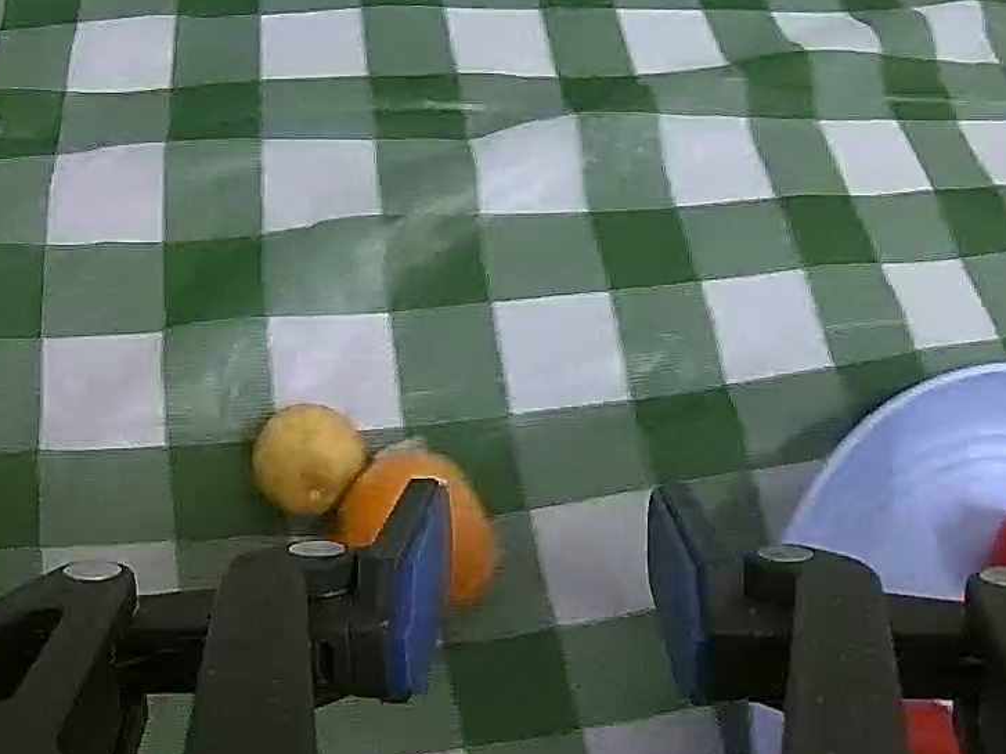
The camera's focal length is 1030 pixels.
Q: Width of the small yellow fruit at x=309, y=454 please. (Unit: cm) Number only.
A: 2.4
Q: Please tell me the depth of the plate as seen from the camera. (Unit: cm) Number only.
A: 26.4
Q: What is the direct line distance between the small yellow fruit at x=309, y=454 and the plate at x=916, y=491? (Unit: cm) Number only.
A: 16.0
